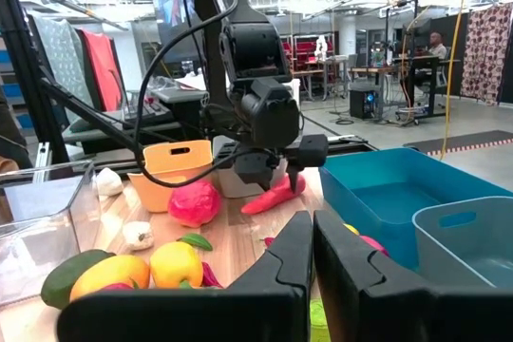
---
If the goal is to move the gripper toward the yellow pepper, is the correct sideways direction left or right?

left

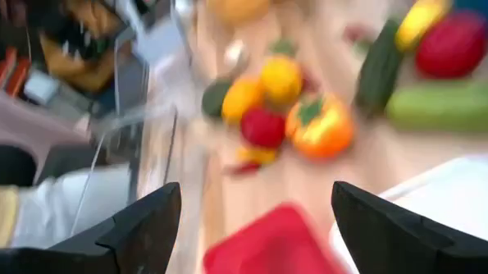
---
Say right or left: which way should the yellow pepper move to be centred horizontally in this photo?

left

